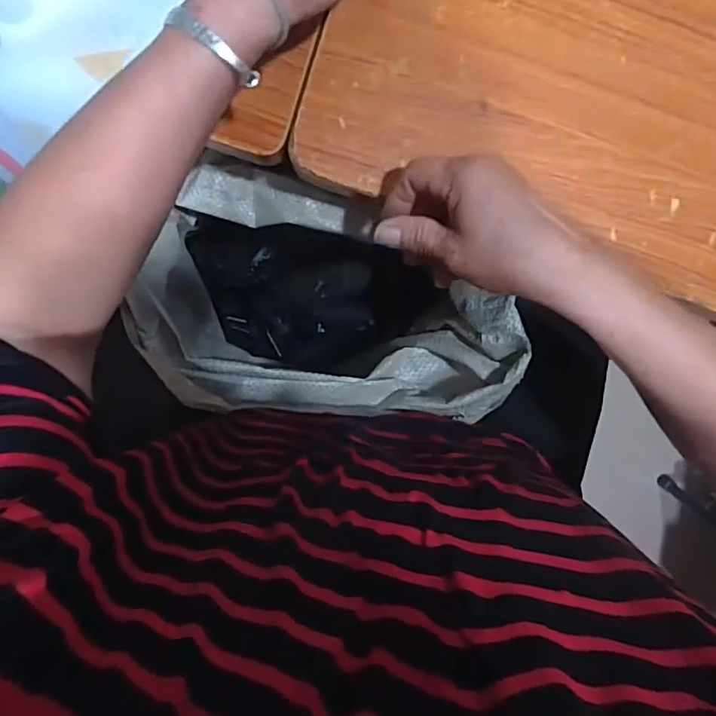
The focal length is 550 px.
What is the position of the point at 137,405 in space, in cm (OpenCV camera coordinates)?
(-18.4, 3.9, 46.0)

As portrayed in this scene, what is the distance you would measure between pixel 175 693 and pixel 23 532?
0.259 feet

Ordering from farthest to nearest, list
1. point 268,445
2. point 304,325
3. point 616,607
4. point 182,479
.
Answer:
point 304,325 > point 268,445 > point 182,479 > point 616,607

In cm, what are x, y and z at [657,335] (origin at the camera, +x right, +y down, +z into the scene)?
(16.8, -1.2, 31.0)

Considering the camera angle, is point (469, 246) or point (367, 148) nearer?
point (469, 246)

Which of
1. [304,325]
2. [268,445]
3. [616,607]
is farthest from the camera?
[304,325]

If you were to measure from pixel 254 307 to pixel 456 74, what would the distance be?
43.0 cm

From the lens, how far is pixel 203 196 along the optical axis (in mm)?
498

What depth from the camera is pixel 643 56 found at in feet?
1.28

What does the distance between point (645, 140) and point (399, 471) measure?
295 millimetres

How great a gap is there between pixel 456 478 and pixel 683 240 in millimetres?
251

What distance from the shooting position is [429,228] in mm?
345

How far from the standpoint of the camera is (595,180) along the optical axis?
1.312 feet

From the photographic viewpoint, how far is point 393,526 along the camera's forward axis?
29.8cm

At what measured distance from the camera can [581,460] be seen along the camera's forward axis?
534 millimetres

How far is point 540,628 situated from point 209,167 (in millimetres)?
434

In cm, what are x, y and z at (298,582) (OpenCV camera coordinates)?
(-2.7, 10.2, 25.0)

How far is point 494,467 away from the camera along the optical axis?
34.5 cm

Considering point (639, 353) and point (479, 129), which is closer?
point (639, 353)

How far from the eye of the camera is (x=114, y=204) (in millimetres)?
280

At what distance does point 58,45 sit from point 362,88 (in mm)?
204

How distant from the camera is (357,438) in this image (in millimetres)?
391

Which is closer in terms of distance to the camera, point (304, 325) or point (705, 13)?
point (705, 13)
